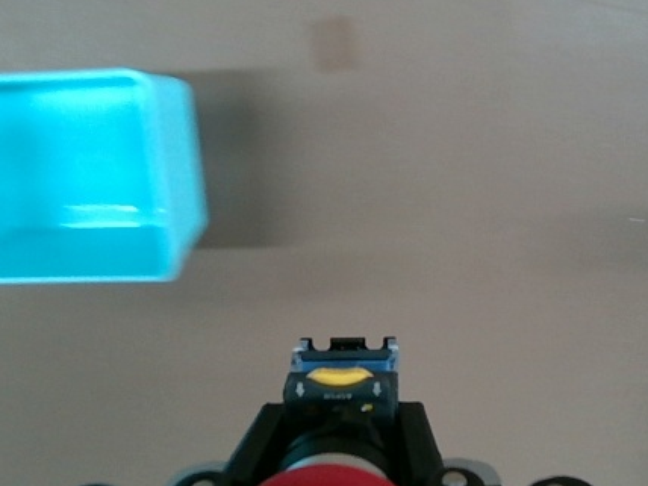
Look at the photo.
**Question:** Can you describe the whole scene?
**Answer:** The camera looks down at a mostly bare, greyish-beige surface. A bright cyan open container is partly in view on the left, casting a shadow to its right. At the bottom edge is a black mechanical assembly with a yellow mark, some blue, and a rounded red part.

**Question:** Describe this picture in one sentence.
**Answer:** A bright blue open container sits on a plain greyish surface, with a dark device with a yellow mark and a red part showing at the bottom edge.

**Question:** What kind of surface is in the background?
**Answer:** A plain, greyish-beige flat surface

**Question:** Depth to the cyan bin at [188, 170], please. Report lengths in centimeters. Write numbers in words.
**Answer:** thirty-five centimetres

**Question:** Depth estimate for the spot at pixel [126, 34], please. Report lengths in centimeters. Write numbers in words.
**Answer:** thirty-five centimetres

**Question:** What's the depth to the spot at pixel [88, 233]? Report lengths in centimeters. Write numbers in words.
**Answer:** thirty-eight centimetres

